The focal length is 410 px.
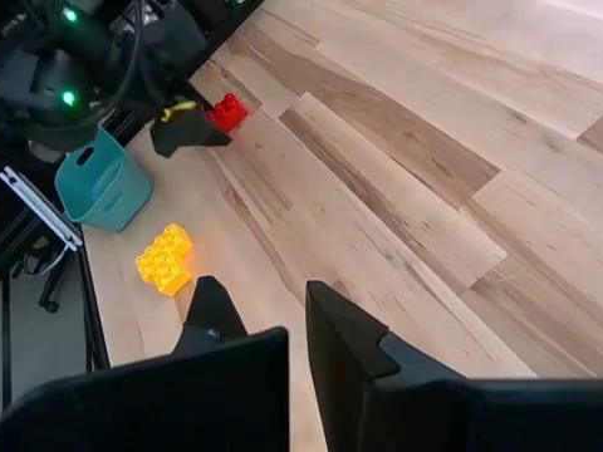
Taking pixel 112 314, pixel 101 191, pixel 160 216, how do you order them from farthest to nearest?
1. pixel 101 191
2. pixel 160 216
3. pixel 112 314

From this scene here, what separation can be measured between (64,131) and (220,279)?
19.2 cm

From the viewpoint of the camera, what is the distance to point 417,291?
302 mm

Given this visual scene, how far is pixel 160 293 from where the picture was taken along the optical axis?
437 millimetres

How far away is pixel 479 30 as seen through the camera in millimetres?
376

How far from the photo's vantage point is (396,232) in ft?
1.08

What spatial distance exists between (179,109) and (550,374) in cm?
34.7

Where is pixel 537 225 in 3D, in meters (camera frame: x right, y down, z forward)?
(0.157, 0.000, 0.282)

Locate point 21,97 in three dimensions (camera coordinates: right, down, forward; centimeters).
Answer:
(-21.3, -9.8, 29.4)

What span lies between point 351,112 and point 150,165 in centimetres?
30.5

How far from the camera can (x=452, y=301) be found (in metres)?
0.29

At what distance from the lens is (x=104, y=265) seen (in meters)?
0.51

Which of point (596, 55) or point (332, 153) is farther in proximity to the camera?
point (332, 153)

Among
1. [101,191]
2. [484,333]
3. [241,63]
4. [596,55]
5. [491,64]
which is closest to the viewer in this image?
[484,333]

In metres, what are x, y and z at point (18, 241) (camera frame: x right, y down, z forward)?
(-0.475, 0.026, 0.646)

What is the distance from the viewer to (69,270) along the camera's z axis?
7.090 ft

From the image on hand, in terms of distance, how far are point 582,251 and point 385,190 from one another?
0.473ft

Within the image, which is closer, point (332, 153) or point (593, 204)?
point (593, 204)

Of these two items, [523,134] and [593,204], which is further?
[523,134]

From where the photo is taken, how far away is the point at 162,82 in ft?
1.31

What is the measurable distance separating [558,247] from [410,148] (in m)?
0.14

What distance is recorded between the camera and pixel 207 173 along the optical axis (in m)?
0.49

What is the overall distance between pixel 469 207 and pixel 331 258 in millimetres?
114
